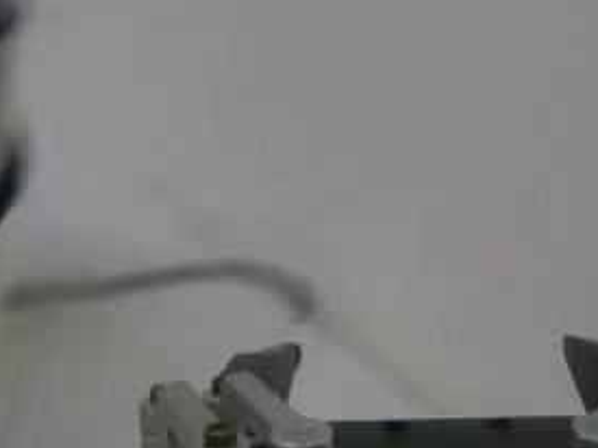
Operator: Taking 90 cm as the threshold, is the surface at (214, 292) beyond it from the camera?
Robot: no
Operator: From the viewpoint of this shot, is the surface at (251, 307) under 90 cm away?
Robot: yes
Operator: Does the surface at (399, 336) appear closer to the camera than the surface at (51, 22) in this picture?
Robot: yes
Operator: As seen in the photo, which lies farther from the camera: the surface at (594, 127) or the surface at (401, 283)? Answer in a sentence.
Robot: The surface at (401, 283) is the farther one.
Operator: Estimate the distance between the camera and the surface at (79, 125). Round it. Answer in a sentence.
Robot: It's 70 cm away.
